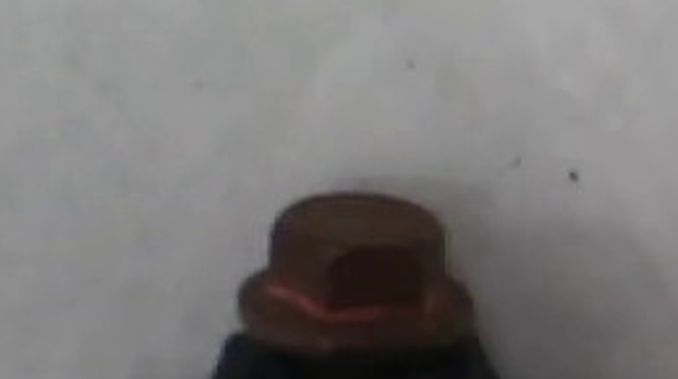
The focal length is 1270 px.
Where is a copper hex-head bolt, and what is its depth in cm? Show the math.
Location: (359, 283)
Endpoints: (260, 274), (448, 274)
Apparent size = 448 - 260 = 188 px
Actual size: about 1.6 cm
Distance from the camera = focal length * actual size / apparent size = 1270 * 1.6 / 188 = 10.8 cm
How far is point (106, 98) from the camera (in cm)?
11.8
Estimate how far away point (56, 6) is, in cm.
11.7
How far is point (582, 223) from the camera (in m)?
0.120
